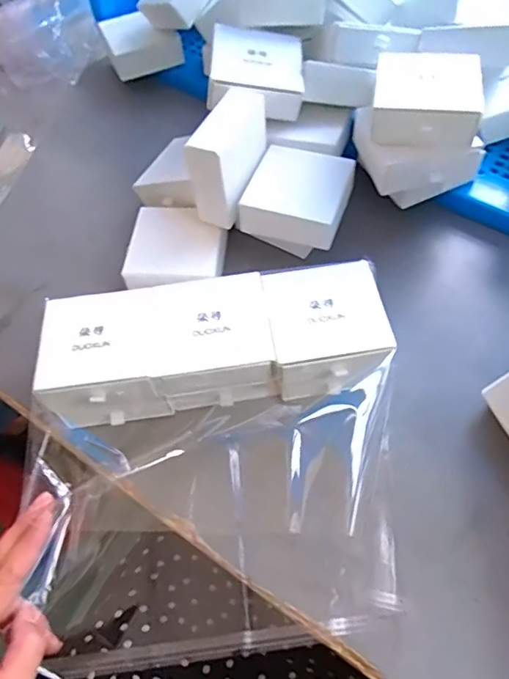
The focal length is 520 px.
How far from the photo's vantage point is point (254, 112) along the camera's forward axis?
0.492 meters

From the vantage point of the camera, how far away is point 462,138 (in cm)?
46.3

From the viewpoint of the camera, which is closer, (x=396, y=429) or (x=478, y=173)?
(x=396, y=429)

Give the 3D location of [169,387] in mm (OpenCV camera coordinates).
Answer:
(-69, 39, 418)

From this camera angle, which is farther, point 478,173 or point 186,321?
point 478,173

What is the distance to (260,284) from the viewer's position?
0.443 metres

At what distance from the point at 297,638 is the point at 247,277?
27.7cm

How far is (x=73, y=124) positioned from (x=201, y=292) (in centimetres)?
39.6

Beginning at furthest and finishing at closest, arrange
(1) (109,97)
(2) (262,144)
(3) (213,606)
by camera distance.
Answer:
(1) (109,97), (3) (213,606), (2) (262,144)

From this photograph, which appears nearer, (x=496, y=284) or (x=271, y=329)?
(x=271, y=329)

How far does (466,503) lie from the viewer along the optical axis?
0.402m

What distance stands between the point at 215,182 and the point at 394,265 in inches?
8.45

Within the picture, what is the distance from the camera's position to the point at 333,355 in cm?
40.5

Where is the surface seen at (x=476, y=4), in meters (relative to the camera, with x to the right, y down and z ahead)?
(0.227, -0.343, 0.532)

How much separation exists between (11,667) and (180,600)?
11.24 inches

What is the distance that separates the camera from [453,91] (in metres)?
0.468

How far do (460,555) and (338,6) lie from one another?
1.826 feet

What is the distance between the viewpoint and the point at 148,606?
0.553m

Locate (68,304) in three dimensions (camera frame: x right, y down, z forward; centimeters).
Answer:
(-15.6, -2.9, 43.7)

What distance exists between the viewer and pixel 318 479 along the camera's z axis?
1.417ft

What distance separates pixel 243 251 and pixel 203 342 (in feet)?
0.591

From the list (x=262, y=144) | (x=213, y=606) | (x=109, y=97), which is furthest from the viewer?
(x=109, y=97)

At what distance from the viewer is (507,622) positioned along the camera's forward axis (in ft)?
1.185
